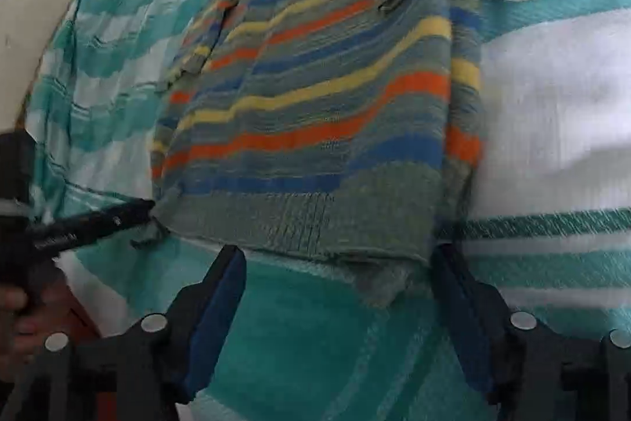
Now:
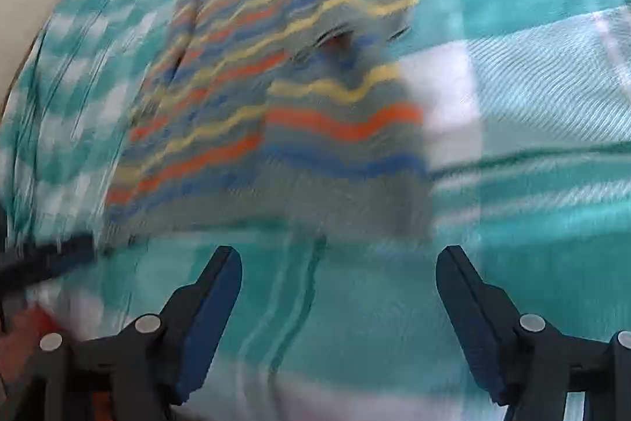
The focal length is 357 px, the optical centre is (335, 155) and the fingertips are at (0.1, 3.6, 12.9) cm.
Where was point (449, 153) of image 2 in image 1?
out of view
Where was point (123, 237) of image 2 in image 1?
[151, 229]
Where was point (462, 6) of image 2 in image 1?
out of view
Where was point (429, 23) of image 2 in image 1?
out of view
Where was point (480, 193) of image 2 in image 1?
out of view
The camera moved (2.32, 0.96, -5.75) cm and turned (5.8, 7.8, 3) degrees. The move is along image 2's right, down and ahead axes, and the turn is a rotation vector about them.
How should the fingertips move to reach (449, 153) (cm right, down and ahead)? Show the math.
In image 1: out of view, so can't triangulate
Depth by eye ≈ 12.6 cm
Right of the camera ≈ 4.2 cm
Down from the camera ≈ -0.1 cm
Offset = (right, down, depth) − fingertips = (4.2, -0.1, 12.6) − (0.1, 3.6, 12.9) = (4.1, -3.7, -0.3) cm
Between the fingers? no
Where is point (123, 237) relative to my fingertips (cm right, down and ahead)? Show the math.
In image 1: (151, 229)
Lens distortion: too large to triangulate
Depth by eye ≈ 25.3 cm
Right of the camera ≈ -17.6 cm
Down from the camera ≈ 6.8 cm
Offset = (right, down, depth) − fingertips = (-17.6, 6.8, 25.3) − (0.1, 3.6, 12.9) = (-17.7, 3.2, 12.4) cm
Between the fingers? no
